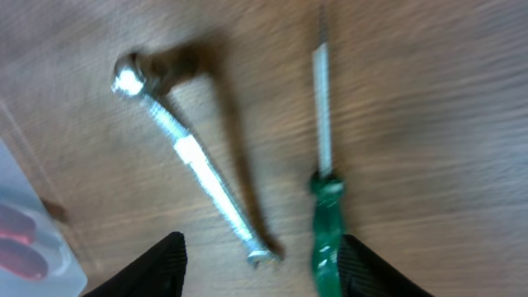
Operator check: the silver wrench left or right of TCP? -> Left
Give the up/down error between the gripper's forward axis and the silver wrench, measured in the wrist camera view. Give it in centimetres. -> Up by 5.7cm
